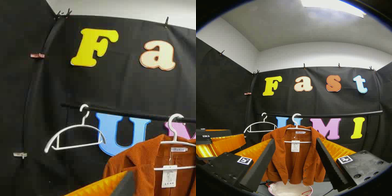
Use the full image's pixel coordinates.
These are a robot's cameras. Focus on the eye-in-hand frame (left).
Query: How far away from the viewer does the surface at (x=62, y=50) sit? No need to be exact. Reply in plain English.
Result: 1.21 meters, roughly.
Query: How far away from the viewer does the surface at (x=120, y=96) sit? No need to be exact. Reply in plain English.
Result: 1.02 meters, roughly.
Query: How far away from the viewer does the surface at (x=137, y=17) sit? No need to be exact. Reply in plain English.
Result: 1.18 meters, roughly.
Query: How far away from the viewer does the surface at (x=155, y=86) sit? No need to be exact. Reply in plain English.
Result: 0.98 meters, roughly.
